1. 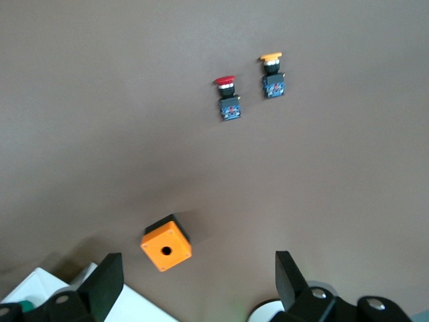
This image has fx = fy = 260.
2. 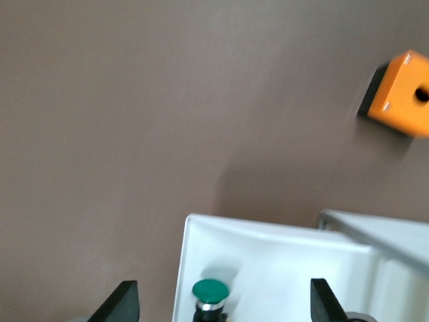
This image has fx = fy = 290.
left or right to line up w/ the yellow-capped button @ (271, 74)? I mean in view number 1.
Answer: right
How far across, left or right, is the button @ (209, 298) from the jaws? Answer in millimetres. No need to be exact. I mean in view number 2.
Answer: 21 millimetres to the left
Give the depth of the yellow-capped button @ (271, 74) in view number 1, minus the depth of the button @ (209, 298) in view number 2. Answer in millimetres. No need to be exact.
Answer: 199 millimetres
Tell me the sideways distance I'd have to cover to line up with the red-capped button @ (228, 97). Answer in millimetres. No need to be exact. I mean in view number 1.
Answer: 37 millimetres to the right
